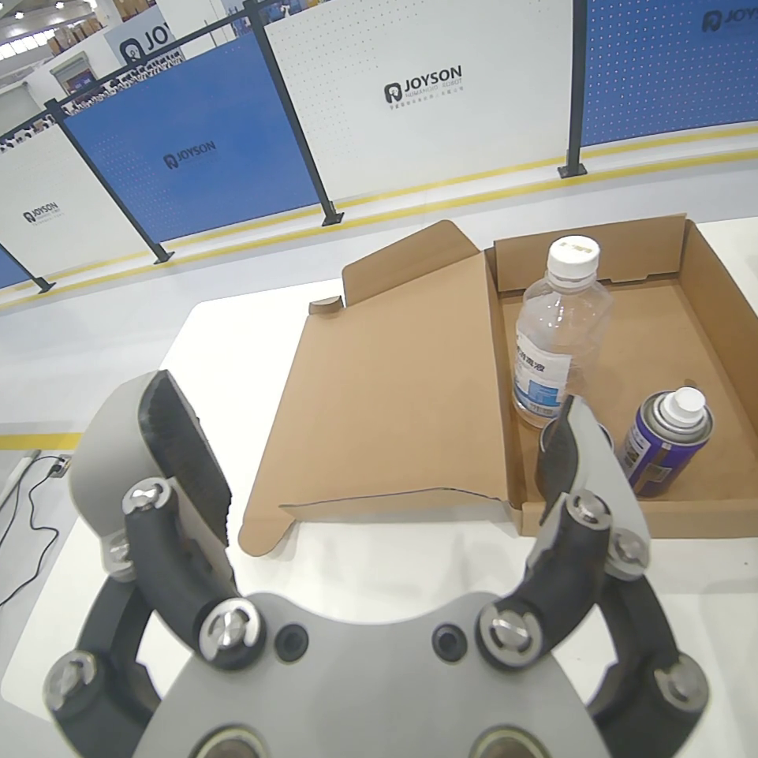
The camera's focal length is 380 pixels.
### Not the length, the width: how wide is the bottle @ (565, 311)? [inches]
2.3

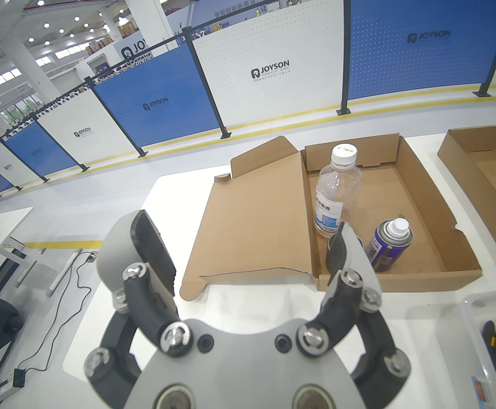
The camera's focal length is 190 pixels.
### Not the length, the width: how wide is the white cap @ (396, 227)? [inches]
1.0

